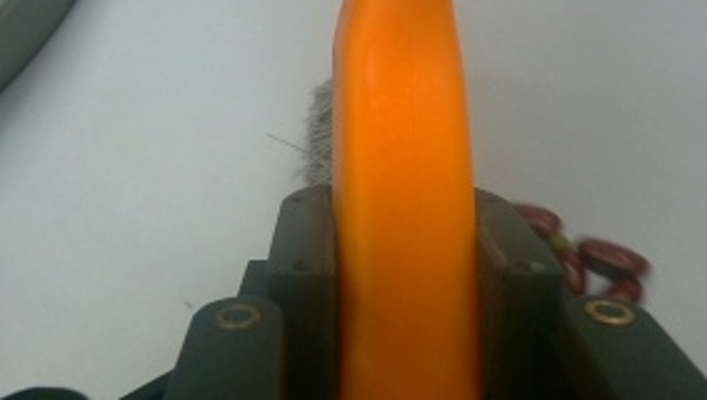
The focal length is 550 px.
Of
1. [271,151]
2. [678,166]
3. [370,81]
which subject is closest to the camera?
[370,81]

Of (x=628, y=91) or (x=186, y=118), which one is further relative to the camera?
(x=186, y=118)

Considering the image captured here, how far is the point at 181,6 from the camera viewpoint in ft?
0.636

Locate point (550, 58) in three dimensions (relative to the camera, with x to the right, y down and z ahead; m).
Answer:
(0.053, -0.038, 0.150)

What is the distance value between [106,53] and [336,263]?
156mm

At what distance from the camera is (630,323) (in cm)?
6.9

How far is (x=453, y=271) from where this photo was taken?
0.081 m

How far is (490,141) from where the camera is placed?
14.8 cm

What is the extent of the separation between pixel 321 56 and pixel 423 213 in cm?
10.5

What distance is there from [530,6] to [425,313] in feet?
0.366

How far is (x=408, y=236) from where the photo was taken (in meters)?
0.080

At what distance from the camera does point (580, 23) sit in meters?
0.150

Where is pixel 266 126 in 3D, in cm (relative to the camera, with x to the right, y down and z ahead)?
(-2.7, -2.3, 17.0)

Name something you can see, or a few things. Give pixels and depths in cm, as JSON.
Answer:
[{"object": "orange handle", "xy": [403, 101], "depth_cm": 7.8}]

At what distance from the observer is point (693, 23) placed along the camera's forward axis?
0.142m

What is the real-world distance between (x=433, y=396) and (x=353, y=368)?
1.2cm

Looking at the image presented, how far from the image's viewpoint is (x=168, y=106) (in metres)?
0.184

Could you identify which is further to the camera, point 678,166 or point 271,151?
point 271,151
